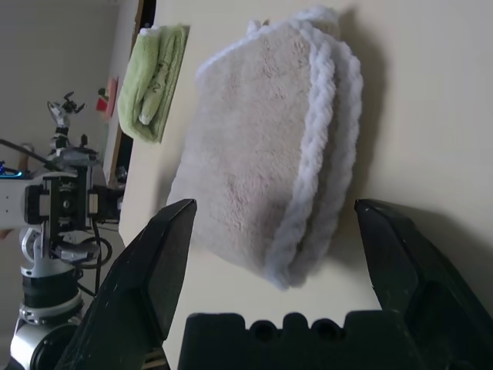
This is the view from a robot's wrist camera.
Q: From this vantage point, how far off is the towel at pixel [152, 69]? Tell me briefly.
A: It's 402 millimetres away.
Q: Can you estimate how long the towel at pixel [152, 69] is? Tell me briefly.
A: My estimate is 159 millimetres.
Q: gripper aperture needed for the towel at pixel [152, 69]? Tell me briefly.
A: Probably around 72 millimetres.
